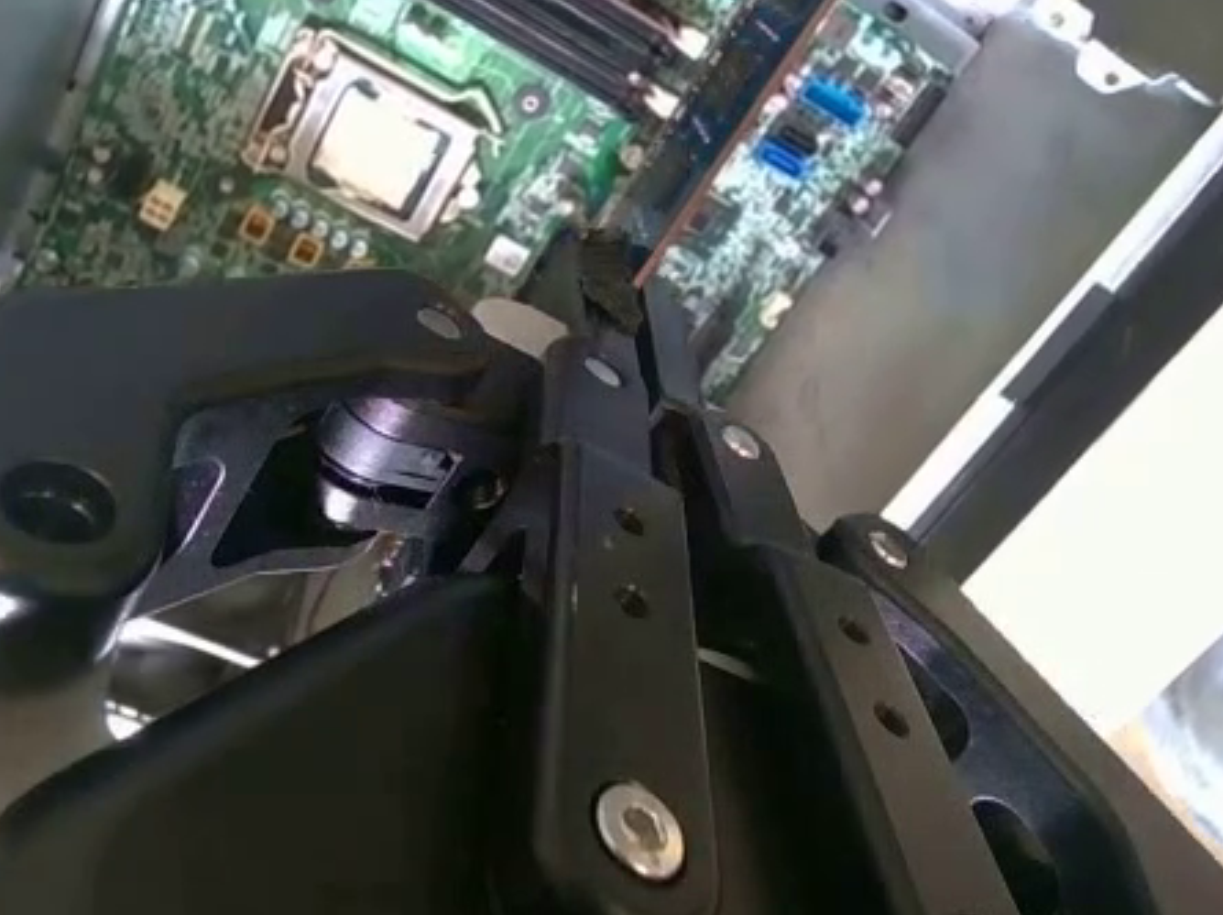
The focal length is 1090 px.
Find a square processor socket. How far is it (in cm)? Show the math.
Location: (386, 141)
Endpoints: (303, 107), (462, 175)
Span in the image = sqrt((462 - 303)^2 + (175 - 107)^2) = 173 px
True span ≈ 5.6 cm
Distance = focal length * true span / span in the image = 1090 * 5.6 / 173 = 35.3 cm
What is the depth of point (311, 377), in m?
0.10
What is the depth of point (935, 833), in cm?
7.1
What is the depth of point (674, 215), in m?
0.16
